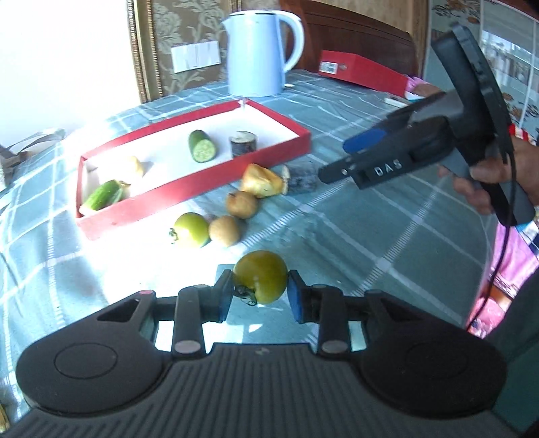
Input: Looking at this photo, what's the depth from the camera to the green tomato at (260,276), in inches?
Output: 5.3
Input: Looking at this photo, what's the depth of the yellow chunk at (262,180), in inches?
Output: 10.2
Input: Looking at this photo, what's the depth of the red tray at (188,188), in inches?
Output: 10.5
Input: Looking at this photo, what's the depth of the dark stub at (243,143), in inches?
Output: 12.1
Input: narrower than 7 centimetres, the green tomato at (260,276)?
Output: Yes
